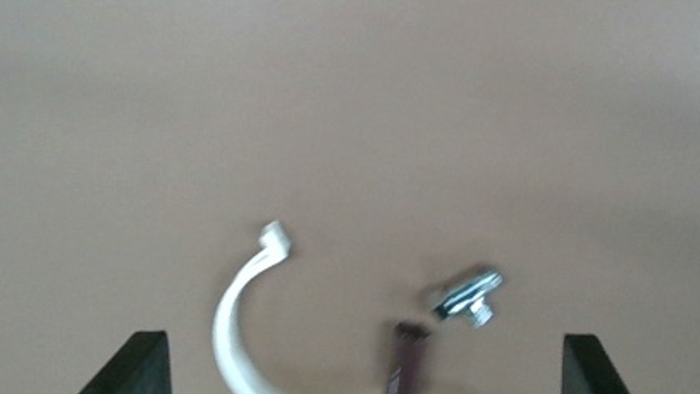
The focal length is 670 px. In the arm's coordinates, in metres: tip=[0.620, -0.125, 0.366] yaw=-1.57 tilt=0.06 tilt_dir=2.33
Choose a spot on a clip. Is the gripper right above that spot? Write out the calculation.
Clip: pixel (238, 372)
Where the gripper would land: (413, 138)
Offset right in the image ~ -0.149 m
Offset up in the image ~ -0.192 m
Image right, in the arm's axes = (cos(yaw), sin(yaw)) = (cos(-1.57), sin(-1.57)) = (0.001, -1.000)
Image up, in the arm's axes = (-sin(yaw), cos(yaw)) = (1.000, 0.001)
Move = offset right * image right + offset up * image up = -0.149 * (0.001, -1.000) + (-0.192) * (1.000, 0.001) = (-0.192, 0.149) m
New position = tip + move = (0.620, -0.125) + (-0.192, 0.149) = (0.428, 0.024) m
Distance to move = sqrt((-0.192)**2 + 0.149**2) = 0.243 m
Lined up (within 0.02 m)? 0.243 >= 0.02, so no
